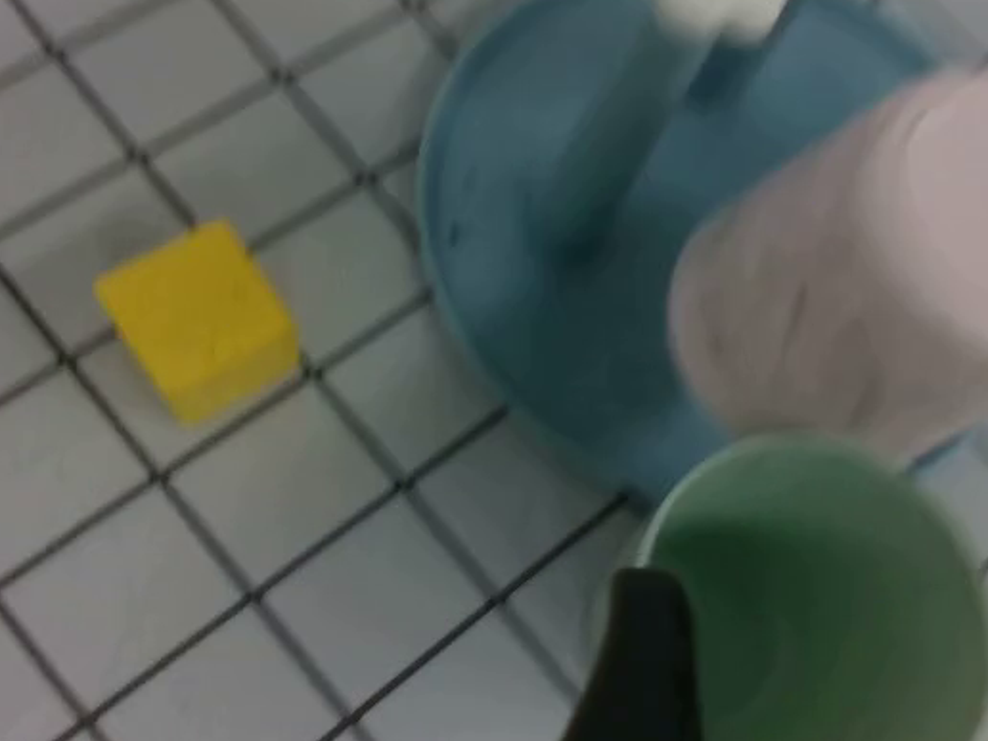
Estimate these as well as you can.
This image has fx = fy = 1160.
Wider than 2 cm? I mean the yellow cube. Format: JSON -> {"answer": true}
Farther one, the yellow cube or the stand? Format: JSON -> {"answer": "stand"}
